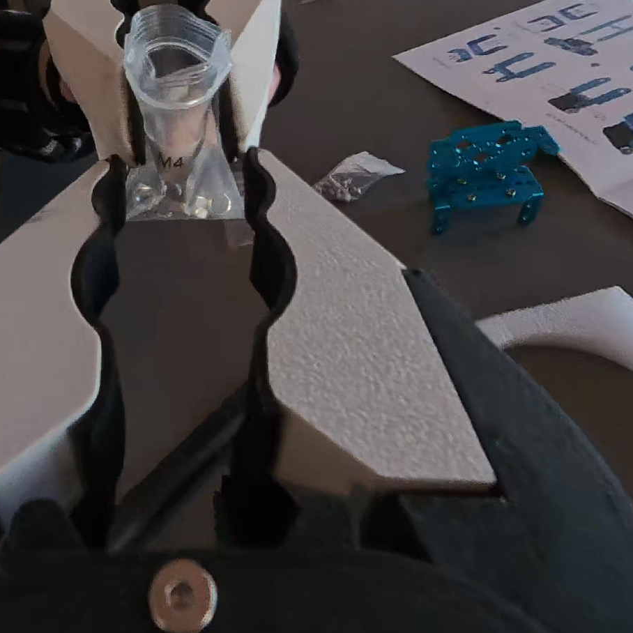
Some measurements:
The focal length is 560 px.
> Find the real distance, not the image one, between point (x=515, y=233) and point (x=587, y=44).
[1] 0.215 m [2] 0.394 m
[1] 0.215 m
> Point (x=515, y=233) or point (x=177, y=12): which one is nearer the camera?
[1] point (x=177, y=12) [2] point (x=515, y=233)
[1] point (x=177, y=12)
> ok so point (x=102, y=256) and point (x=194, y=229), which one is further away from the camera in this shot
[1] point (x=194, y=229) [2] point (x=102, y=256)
[1] point (x=194, y=229)
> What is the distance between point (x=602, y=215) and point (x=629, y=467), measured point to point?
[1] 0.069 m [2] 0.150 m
[2] 0.150 m
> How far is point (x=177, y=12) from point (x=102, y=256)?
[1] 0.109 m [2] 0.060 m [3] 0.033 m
[2] 0.060 m
